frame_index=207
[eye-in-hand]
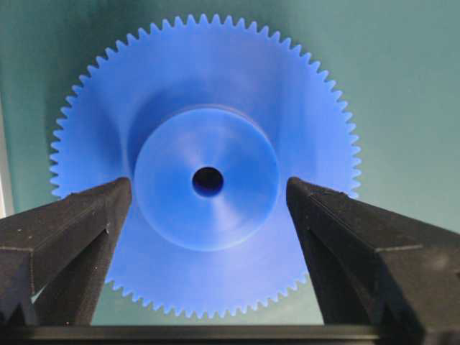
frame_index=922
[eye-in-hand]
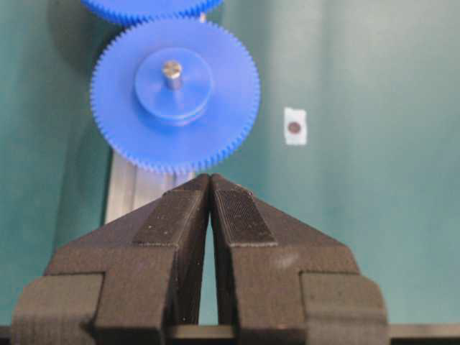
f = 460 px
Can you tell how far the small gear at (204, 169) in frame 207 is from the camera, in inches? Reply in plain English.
That's 6.4 inches.
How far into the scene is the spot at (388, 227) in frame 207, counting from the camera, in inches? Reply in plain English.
Maybe 4.0 inches.
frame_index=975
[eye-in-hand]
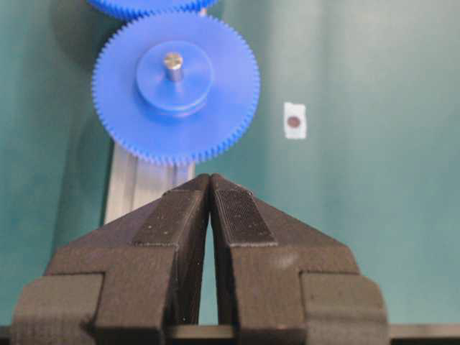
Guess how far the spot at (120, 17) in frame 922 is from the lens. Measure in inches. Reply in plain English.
14.0 inches from the camera.
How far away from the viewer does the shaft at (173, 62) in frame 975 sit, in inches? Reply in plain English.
It's roughly 12.1 inches from the lens.
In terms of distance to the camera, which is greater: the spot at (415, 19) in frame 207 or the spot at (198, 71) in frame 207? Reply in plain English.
I think the spot at (415, 19) in frame 207.
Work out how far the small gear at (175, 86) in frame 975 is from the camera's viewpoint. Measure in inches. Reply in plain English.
The camera is 12.7 inches from the small gear at (175, 86) in frame 975.
